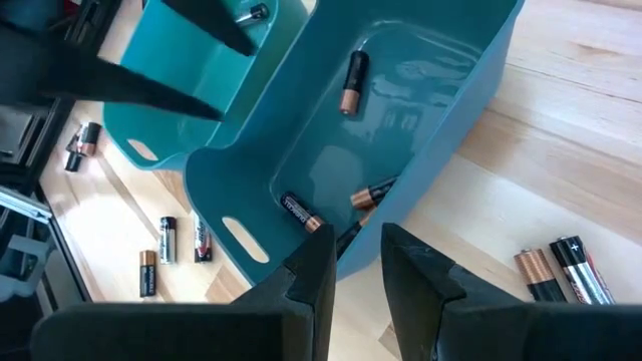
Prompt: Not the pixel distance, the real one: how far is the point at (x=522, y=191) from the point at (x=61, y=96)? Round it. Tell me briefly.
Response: Just about 0.23 m.

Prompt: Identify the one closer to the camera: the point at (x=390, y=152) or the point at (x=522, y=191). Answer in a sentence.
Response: That's the point at (x=522, y=191).

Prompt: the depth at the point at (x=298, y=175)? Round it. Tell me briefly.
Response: Around 0.27 m.

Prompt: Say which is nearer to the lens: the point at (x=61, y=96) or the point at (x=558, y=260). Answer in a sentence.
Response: The point at (x=61, y=96) is the nearer one.

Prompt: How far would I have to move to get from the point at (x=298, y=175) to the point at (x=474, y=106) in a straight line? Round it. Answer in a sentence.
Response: I get 0.14 m.

